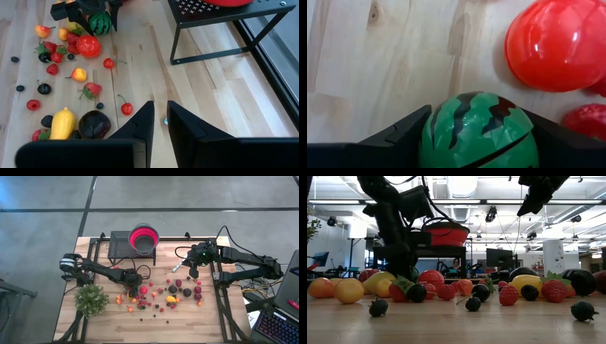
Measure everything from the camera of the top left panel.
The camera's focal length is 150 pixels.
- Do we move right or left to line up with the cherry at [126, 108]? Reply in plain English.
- With respect to the fingers, the cherry at [126, 108] is located on the left.
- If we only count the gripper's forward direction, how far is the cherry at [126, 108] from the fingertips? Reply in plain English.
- Looking down the gripper's axis, the fingertips are behind the cherry at [126, 108] by 17.5 cm.
